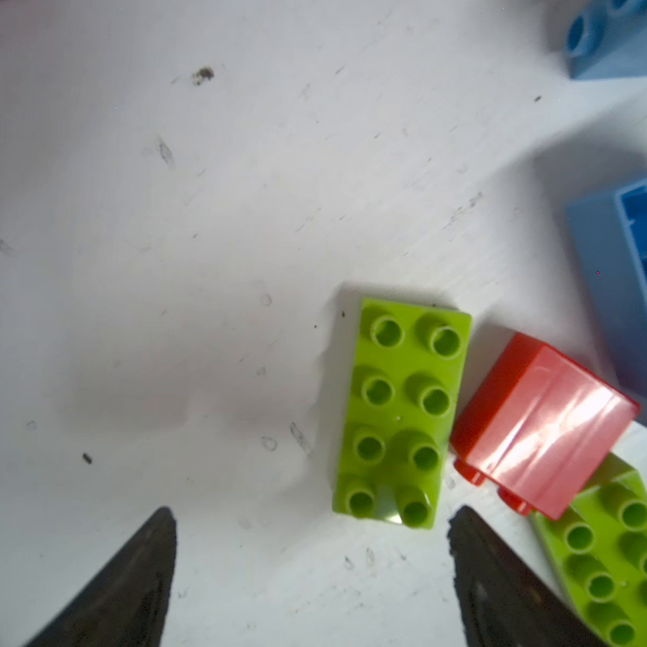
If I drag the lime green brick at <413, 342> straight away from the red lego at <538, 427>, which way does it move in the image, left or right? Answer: Left.
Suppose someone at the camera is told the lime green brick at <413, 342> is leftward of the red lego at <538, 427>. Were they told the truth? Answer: Yes.
